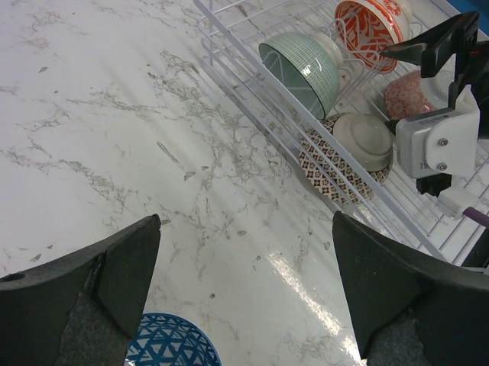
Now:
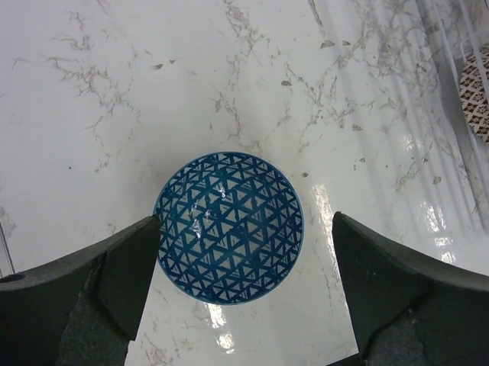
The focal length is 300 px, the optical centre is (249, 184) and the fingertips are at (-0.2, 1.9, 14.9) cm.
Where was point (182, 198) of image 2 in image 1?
out of view
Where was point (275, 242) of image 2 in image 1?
out of view
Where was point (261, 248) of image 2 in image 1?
out of view
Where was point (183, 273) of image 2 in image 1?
out of view
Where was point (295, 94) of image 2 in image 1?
[176, 227]
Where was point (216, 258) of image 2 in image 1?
out of view
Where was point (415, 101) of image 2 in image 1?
[280, 190]
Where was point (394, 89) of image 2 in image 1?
[259, 187]
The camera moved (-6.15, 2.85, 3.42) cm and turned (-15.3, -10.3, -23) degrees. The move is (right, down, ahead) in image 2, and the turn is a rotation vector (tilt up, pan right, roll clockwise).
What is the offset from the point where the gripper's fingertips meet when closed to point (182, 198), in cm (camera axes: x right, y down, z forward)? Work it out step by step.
In image 1: out of view, so can't triangulate
Depth ≈ 25.7 cm
Right of the camera = (x − centre x) × depth ÷ focal length = (182 − 249) × 25.7 ÷ 300 = -5.7 cm
Down from the camera = (y − centre y) × depth ÷ focal length = (198 − 184) × 25.7 ÷ 300 = 1.2 cm
Offset = (right, down, depth) − fingertips = (-5.7, 1.2, 25.7) − (-0.2, 1.9, 14.9) = (-5.5, -0.7, 10.8) cm
Would closing now pinch that exact spot? no
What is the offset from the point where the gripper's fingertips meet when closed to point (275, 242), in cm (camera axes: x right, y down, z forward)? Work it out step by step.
In image 1: out of view, so can't triangulate
Depth ≈ 26.2 cm
Right of the camera = (x − centre x) × depth ÷ focal length = (275 − 249) × 26.2 ÷ 300 = 2.3 cm
Down from the camera = (y − centre y) × depth ÷ focal length = (242 − 184) × 26.2 ÷ 300 = 5.1 cm
Offset = (right, down, depth) − fingertips = (2.3, 5.1, 26.2) − (-0.2, 1.9, 14.9) = (2.5, 3.2, 11.3) cm
Would closing now pinch that exact spot? no
